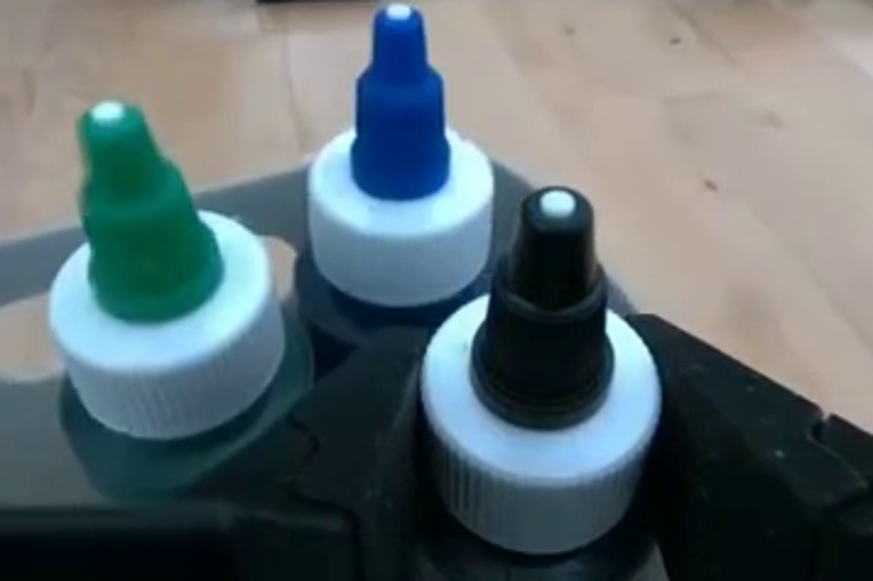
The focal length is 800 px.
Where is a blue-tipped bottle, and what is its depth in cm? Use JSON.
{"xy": [396, 204], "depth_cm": 10.6}
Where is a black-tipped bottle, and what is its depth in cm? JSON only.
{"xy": [538, 408], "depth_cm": 8.3}
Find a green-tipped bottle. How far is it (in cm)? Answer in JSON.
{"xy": [160, 295], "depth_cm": 9.3}
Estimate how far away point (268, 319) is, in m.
0.100
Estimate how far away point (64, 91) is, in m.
0.303
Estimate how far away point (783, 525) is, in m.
0.064
